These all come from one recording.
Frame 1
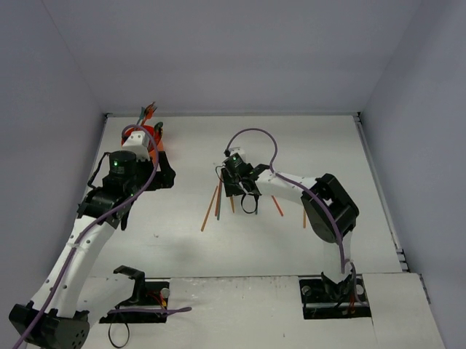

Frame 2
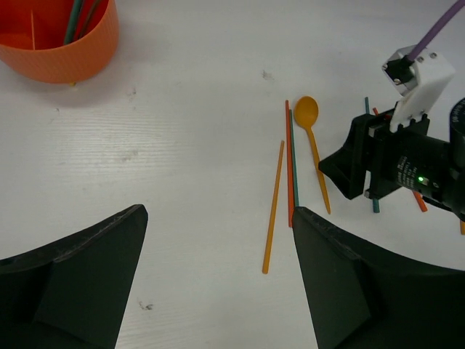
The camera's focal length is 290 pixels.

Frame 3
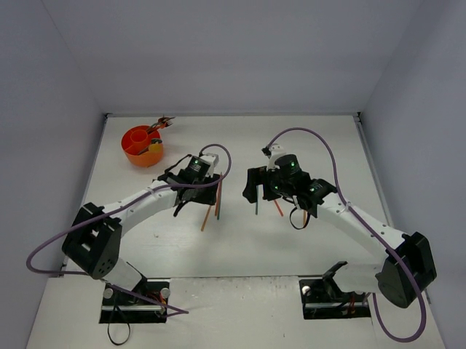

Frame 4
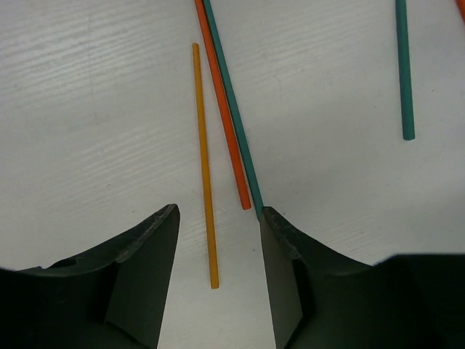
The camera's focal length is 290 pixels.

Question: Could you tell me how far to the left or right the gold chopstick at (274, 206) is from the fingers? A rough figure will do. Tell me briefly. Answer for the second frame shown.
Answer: Laterally, the gold chopstick at (274, 206) lies away from the gripper tips by 67 mm right.

